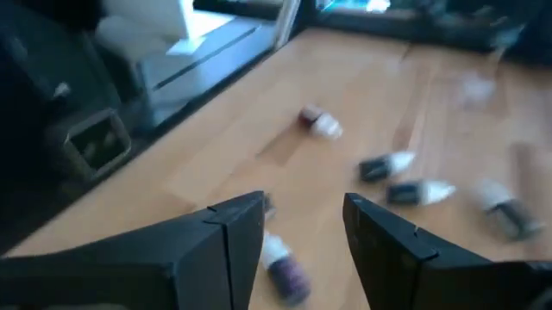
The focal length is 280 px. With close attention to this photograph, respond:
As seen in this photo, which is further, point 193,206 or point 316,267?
point 193,206

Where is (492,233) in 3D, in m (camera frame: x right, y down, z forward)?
(0.150, 0.055, 0.197)

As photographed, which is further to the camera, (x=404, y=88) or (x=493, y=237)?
(x=404, y=88)

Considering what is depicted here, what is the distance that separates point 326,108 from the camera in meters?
0.323

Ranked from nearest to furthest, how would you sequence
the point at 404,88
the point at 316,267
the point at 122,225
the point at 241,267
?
the point at 241,267 → the point at 316,267 → the point at 122,225 → the point at 404,88

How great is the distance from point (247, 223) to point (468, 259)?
0.053 metres

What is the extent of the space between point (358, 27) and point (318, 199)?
0.391 m

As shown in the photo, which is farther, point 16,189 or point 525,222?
point 16,189

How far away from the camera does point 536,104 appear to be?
0.319 metres

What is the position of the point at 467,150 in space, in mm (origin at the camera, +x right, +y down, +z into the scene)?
(177, -6, 263)

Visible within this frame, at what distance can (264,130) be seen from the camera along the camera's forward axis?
0.962 feet

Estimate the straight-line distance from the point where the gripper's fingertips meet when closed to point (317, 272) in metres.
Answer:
0.091

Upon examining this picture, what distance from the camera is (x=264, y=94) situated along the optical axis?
1.149ft

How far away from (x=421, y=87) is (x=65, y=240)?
397mm

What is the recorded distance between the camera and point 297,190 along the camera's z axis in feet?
0.759

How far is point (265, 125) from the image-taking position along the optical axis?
0.984 ft

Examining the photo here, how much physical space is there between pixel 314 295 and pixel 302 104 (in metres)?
0.217

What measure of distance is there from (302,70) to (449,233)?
0.282 metres

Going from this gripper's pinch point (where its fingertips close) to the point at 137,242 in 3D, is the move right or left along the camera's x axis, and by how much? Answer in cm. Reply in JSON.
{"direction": "left", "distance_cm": 3.8}

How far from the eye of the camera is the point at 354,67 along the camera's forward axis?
40.0 cm

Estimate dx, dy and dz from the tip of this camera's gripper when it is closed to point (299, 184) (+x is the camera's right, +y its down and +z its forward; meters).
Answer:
(0.005, 0.006, 0.127)

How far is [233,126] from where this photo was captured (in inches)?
11.86

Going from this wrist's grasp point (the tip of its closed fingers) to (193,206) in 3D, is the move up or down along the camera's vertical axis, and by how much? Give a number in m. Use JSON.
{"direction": "down", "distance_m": 0.021}

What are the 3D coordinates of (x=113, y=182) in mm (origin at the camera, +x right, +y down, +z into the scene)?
(-147, 23, 243)

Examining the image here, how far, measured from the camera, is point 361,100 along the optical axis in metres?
0.334

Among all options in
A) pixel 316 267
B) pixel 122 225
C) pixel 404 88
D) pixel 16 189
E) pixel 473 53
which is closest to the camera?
pixel 316 267

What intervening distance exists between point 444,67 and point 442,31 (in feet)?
0.298
